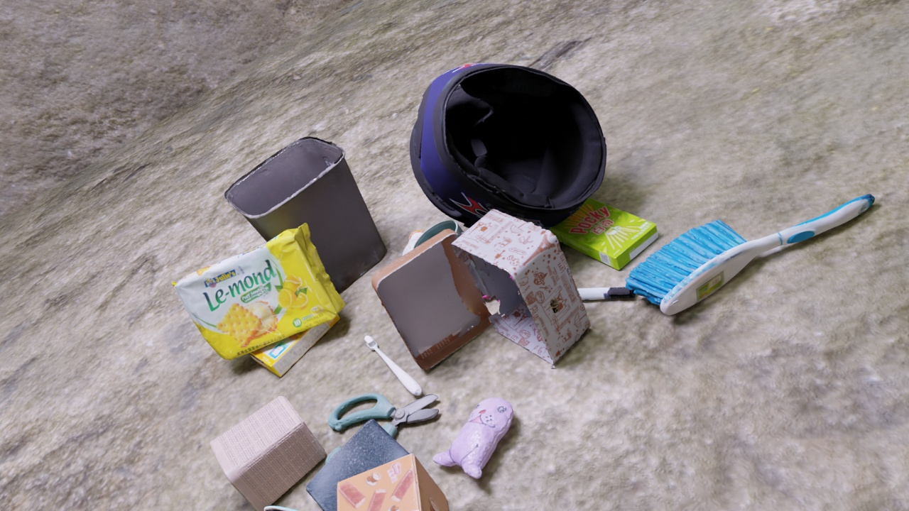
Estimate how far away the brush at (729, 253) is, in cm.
83.3
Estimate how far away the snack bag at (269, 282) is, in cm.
104.6
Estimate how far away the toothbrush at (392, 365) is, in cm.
94.0
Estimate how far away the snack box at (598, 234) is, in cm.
98.2
